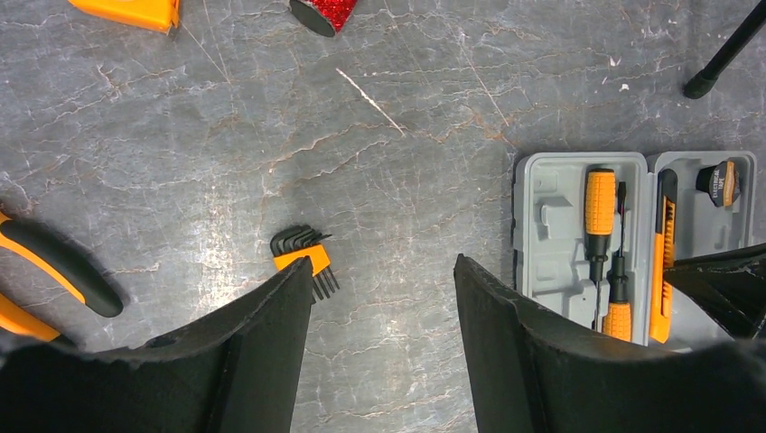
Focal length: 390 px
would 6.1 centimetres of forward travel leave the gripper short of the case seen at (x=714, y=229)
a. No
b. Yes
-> b
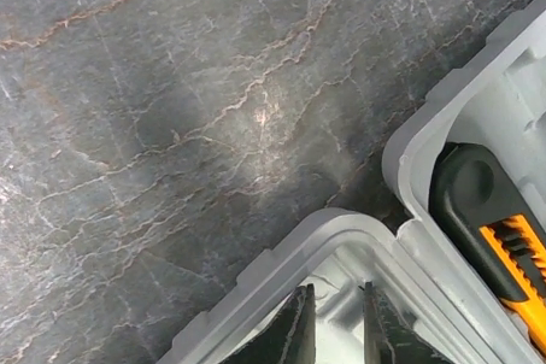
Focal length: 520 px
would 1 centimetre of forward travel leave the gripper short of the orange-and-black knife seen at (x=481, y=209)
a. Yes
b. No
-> a
